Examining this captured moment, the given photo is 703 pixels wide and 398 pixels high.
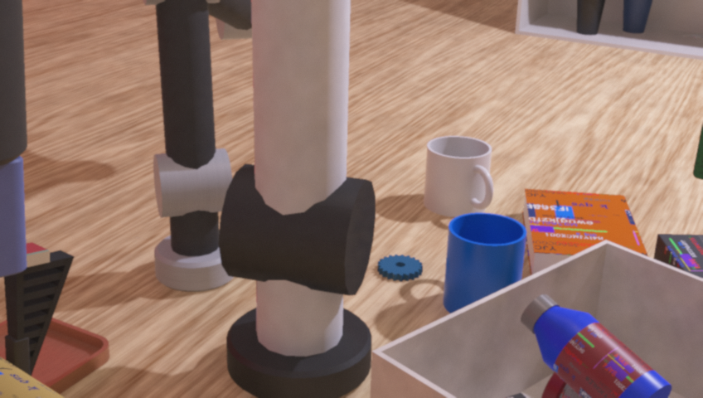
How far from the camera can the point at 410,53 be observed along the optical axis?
1.972 meters

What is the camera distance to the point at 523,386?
0.858 m

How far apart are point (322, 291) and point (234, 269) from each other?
7.9 centimetres

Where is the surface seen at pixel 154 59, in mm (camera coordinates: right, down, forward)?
(-390, -277, 1876)

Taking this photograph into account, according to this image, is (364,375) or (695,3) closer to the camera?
(364,375)

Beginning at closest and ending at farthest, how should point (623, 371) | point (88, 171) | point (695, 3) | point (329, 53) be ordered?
point (623, 371) → point (329, 53) → point (88, 171) → point (695, 3)

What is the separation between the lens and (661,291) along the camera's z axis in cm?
84.9

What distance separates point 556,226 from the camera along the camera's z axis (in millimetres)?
1118

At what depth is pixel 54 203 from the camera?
48.07 inches

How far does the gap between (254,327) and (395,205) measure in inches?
15.94

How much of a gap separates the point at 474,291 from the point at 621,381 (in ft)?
0.968

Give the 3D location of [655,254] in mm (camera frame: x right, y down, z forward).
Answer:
(349, 64, 1089)

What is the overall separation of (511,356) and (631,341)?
0.137 metres

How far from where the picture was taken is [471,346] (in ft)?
2.553

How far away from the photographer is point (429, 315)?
98.6cm

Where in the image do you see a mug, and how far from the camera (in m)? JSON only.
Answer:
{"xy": [482, 261], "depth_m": 0.946}

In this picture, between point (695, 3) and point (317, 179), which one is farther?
point (695, 3)

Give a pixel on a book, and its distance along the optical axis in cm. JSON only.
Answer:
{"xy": [574, 225], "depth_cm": 112.3}

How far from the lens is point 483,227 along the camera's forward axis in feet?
3.327
